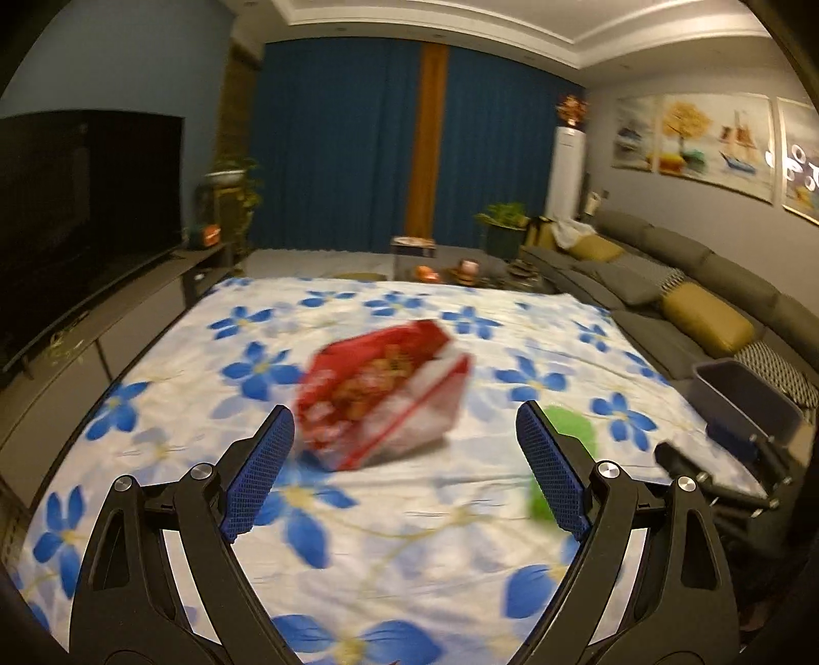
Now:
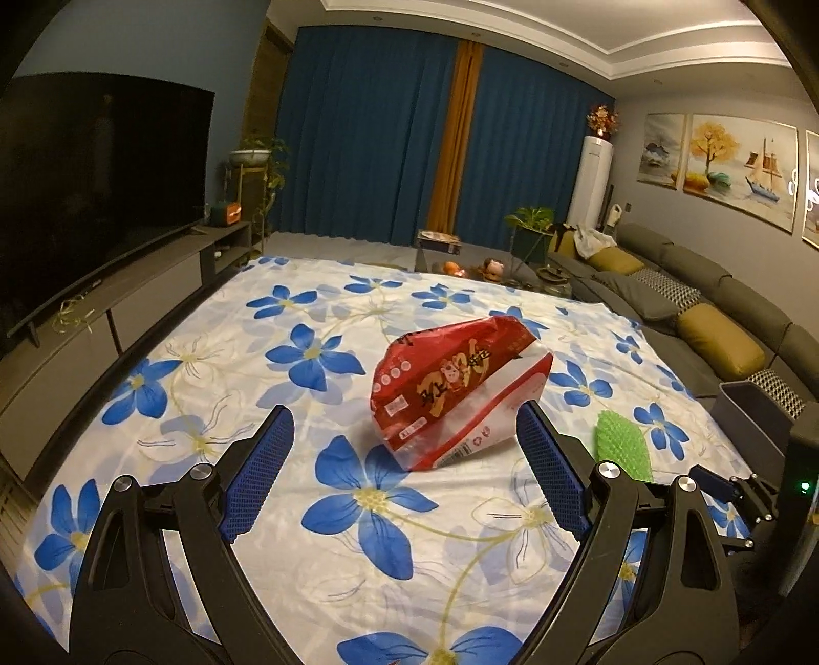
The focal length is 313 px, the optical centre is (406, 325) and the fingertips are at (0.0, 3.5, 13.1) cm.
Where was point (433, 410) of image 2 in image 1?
[354, 414]
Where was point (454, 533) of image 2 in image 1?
[371, 529]
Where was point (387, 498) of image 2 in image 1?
[311, 495]
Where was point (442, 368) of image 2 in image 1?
[360, 374]
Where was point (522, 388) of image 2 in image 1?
[443, 389]
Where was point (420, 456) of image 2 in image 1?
[345, 457]
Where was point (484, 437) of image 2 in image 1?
[409, 438]
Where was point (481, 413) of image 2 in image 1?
[403, 415]
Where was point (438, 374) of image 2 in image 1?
[357, 380]
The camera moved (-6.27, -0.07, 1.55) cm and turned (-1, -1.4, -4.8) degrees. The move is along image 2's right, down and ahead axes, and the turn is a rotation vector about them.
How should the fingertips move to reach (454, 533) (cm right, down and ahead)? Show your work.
Match in image 1: (371, 529)
Lens distortion: too large to triangulate
Depth by eye ≈ 17.1 cm
Right of the camera ≈ 3.2 cm
Down from the camera ≈ 13.7 cm
Offset = (right, down, depth) - fingertips = (3.2, 13.7, 17.1) - (0.0, 3.5, 13.1) = (3.2, 10.2, 4.0) cm
If I closed now, would that point be between the fingertips? no
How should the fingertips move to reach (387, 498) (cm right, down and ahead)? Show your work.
Match in image 1: (311, 495)
Lens distortion: too large to triangulate
Depth by eye ≈ 19.0 cm
Right of the camera ≈ -1.3 cm
Down from the camera ≈ 11.8 cm
Offset = (right, down, depth) - fingertips = (-1.3, 11.8, 19.0) - (0.0, 3.5, 13.1) = (-1.3, 8.3, 5.9) cm
If I closed now, would that point be between the fingertips? no
